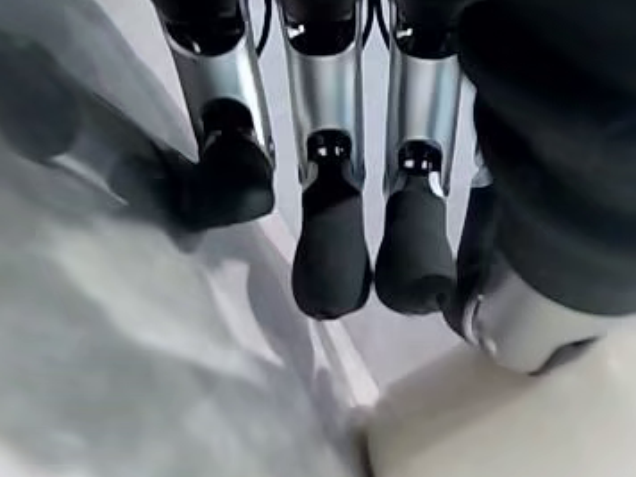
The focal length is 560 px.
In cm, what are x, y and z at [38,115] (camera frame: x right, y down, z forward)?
(-4.4, -2.0, 9.7)

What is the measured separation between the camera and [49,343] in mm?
73

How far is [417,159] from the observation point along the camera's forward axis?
13.4 cm

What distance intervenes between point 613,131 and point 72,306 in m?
0.071

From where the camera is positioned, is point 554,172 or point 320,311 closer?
point 554,172

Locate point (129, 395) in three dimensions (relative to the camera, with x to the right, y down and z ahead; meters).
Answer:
(-0.026, 0.022, 0.082)

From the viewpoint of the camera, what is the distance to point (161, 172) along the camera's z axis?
0.135m

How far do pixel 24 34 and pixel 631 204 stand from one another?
0.103 m

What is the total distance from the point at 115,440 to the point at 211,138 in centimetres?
7.3

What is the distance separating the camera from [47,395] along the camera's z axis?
0.068 m

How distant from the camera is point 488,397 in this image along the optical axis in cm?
14.0

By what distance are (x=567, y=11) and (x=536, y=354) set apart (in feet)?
0.254

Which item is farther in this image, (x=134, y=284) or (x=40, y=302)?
(x=134, y=284)

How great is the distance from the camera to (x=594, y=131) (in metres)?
0.060

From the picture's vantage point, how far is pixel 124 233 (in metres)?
0.103

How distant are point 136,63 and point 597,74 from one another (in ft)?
0.419

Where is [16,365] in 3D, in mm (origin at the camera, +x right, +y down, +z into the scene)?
(-32, 14, 66)

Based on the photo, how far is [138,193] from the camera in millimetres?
118

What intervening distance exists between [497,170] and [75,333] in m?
0.061

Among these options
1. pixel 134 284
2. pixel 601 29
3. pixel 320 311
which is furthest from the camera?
pixel 320 311

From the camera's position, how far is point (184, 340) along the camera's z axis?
0.342 feet

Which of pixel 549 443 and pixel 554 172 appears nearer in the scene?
pixel 554 172

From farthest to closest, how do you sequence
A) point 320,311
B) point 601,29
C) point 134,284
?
point 320,311 → point 134,284 → point 601,29
